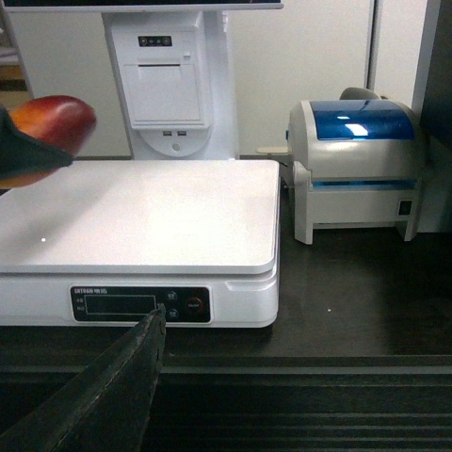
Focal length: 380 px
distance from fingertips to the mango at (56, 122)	34cm
